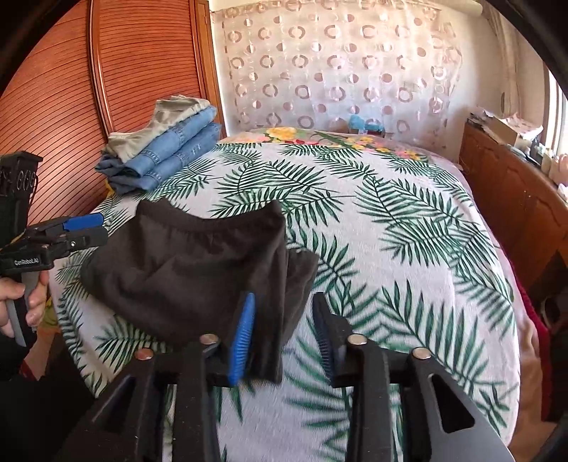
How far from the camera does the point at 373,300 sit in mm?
166

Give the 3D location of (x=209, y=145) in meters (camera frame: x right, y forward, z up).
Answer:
(-0.167, 0.444, 0.217)

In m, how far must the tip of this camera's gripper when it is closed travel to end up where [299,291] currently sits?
0.04

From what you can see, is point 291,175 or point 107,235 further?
point 291,175

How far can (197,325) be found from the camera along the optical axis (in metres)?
0.14

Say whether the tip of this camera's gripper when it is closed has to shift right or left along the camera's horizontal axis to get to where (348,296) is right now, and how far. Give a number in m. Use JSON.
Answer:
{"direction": "right", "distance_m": 0.051}

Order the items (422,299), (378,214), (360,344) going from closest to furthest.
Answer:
(360,344), (422,299), (378,214)

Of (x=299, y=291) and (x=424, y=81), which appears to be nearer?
(x=299, y=291)

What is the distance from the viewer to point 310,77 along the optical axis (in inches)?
62.84

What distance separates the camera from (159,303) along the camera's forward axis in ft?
0.49

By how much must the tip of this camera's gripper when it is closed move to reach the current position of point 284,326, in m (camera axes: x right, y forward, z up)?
(-0.001, 0.018, -0.021)

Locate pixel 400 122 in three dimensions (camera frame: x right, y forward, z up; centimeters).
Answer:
(104.9, 157.1, 108.2)

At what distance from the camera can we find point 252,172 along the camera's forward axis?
1.147 feet

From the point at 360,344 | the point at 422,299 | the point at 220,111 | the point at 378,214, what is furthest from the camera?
the point at 220,111

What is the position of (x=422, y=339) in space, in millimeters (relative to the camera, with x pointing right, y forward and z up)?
(106, 134, -74)

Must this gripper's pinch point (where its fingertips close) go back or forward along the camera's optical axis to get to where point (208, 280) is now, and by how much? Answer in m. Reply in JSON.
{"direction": "forward", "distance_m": 0.035}

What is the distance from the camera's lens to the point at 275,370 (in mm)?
127

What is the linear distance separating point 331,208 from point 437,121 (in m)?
2.02

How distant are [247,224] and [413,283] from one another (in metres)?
0.16

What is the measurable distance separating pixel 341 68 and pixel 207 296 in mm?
2116

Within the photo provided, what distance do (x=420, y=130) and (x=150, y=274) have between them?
2.18 meters

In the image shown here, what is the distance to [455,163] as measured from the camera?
5.084 feet

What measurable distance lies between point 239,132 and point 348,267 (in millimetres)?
2402

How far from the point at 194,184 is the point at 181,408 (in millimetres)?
346

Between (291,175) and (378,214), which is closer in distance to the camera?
(378,214)

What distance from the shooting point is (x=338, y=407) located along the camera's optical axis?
11.0 centimetres

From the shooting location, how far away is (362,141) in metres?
1.22
